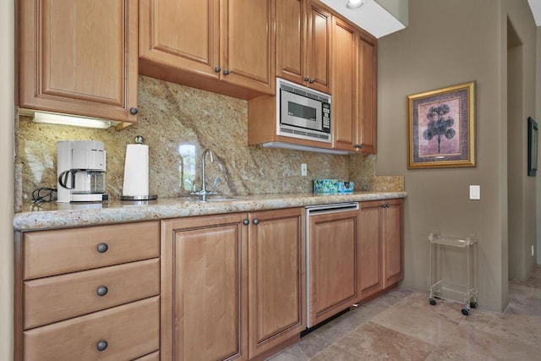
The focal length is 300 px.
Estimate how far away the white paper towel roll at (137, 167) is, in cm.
174.4
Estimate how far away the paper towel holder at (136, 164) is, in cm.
175.0
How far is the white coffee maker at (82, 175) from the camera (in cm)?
150.0
